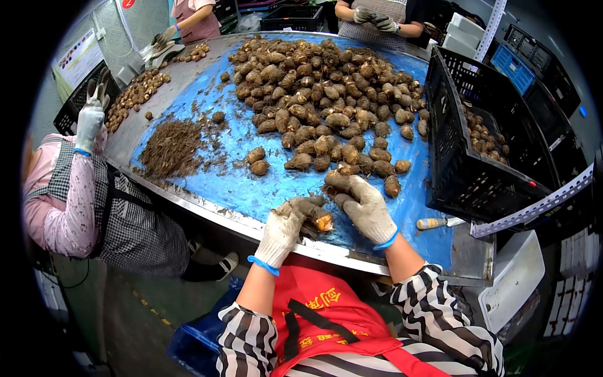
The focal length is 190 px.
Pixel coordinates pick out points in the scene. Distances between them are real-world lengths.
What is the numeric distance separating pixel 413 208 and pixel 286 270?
1.260 ft

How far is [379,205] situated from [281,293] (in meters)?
0.373

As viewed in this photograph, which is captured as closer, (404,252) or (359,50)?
(404,252)

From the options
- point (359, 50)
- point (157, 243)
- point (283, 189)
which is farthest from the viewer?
point (359, 50)

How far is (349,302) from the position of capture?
1.396ft

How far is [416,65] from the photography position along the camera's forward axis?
76.6 centimetres

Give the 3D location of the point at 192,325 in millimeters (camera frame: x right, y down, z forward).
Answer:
(-499, 548, 519)

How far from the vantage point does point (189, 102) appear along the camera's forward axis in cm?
60.6

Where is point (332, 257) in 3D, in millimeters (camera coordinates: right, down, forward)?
(36, 133, 369)

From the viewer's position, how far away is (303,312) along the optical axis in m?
0.432

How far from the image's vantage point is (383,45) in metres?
0.765

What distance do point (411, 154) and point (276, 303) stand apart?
0.585 m

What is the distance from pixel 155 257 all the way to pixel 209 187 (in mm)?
392

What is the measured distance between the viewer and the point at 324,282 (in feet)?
1.500

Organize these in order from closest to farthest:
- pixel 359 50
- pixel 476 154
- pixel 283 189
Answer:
pixel 476 154
pixel 283 189
pixel 359 50

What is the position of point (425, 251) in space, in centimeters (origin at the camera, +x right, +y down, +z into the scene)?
(26.4, 14.6, 38.7)

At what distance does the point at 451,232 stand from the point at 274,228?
0.449 m

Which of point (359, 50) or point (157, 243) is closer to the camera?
point (157, 243)

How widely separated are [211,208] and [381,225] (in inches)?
15.11

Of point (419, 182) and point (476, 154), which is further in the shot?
point (419, 182)

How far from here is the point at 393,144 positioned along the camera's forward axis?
20.46 inches

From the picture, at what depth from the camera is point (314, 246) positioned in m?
0.396

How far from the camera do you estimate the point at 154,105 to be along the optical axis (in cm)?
63.8
